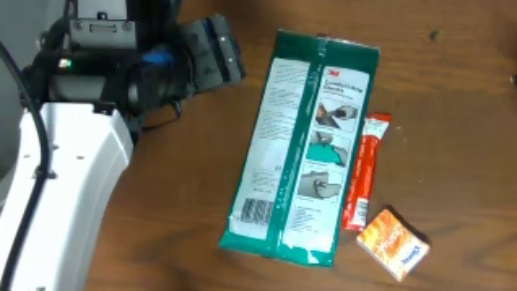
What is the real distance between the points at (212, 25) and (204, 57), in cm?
3.9
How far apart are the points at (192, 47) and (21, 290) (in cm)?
31.9
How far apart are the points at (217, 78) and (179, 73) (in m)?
0.041
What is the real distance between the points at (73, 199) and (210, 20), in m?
0.291
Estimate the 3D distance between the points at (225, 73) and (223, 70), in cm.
0.4
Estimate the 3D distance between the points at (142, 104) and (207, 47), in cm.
15.4
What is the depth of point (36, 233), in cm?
45.1
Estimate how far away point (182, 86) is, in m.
0.686
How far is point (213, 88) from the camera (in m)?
0.700
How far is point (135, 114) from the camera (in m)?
0.549
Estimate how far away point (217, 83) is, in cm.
69.9
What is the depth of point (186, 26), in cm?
69.3
